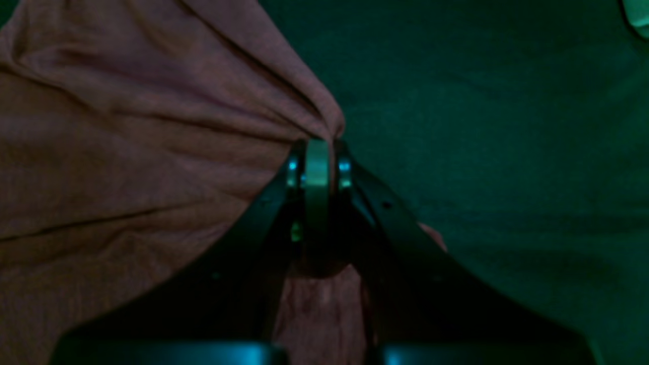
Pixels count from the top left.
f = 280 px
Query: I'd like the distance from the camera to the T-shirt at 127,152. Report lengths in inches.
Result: 5.2 in
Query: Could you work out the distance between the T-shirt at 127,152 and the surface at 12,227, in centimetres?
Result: 5.7 cm
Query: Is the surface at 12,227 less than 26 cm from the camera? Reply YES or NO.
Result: YES
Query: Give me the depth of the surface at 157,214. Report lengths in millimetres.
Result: 130 mm
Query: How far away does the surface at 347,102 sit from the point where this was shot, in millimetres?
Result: 161 mm
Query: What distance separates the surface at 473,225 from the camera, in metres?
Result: 0.164 m
